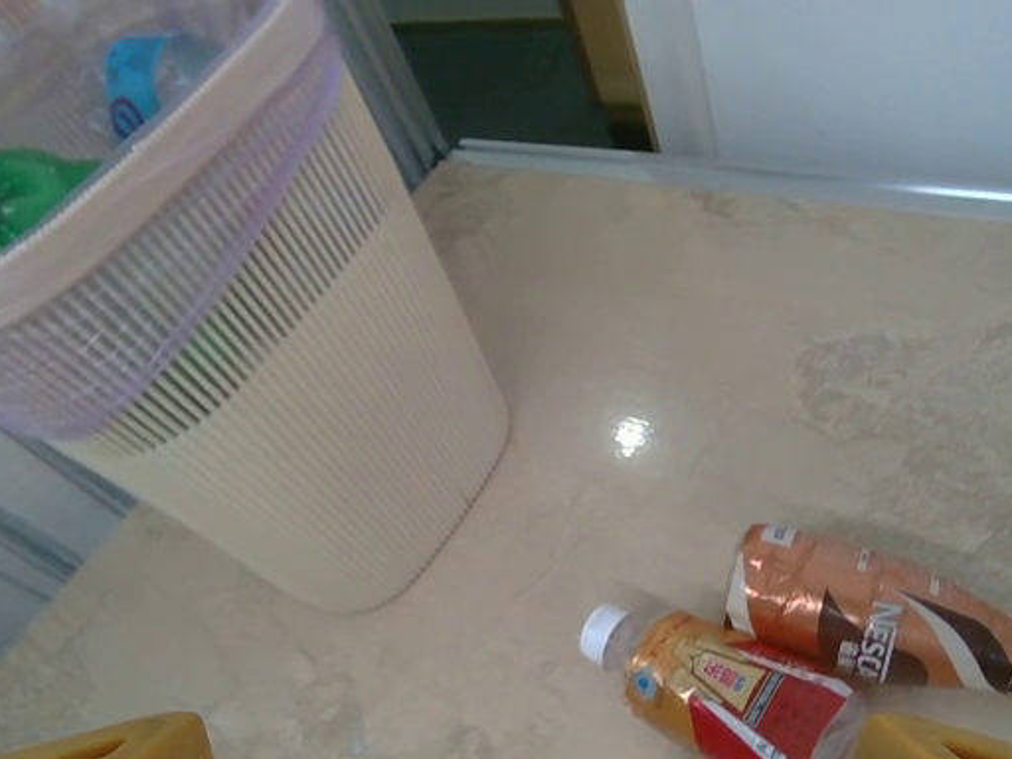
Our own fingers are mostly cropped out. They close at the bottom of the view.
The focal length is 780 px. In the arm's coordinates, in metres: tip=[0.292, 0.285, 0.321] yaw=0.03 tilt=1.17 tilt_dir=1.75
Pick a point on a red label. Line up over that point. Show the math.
Red label: at (748, 708)
Spot straight below the gripper: below the picture
Offset right in the picture ≈ 0.009 m
Offset up in the picture ≈ 0.095 m
Picture right, in the arm's axes = (cos(yaw), sin(yaw)) = (cos(0.03), sin(0.03)) = (1.000, 0.030)
Picture up, in the arm's axes = (-sin(yaw), cos(yaw)) = (-0.030, 1.000)
Move = offset right · picture right + offset up · picture up = 0.009 · (1.000, 0.030) + 0.095 · (-0.030, 1.000) = (0.006, 0.095) m
Goal = tip + move = (0.292, 0.285) + (0.006, 0.095) = (0.298, 0.380) m
Distance to move = √(0.006² + 0.095²) = 0.095 m
Already lined up (within 0.02 m)? 0.095 ≥ 0.02, so no
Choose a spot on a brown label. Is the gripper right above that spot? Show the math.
Brown label: at (886, 633)
Spot straight below the gripper: below the picture
Offset right in the picture ≈ 0.072 m
Offset up in the picture ≈ 0.122 m
Picture right, in the arm's axes = (cos(yaw), sin(yaw)) = (cos(0.03), sin(0.03)) = (1.000, 0.030)
Picture up, in the arm's axes = (-sin(yaw), cos(yaw)) = (-0.030, 1.000)
Move = offset right · picture right + offset up · picture up = 0.072 · (1.000, 0.030) + 0.122 · (-0.030, 1.000) = (0.068, 0.124) m
Goal = tip + move = (0.292, 0.285) + (0.068, 0.124) = (0.360, 0.409) m
Distance to move = √(0.068² + 0.124²) = 0.141 m
Lined up (within 0.02 m)? 0.141 ≥ 0.02, so no
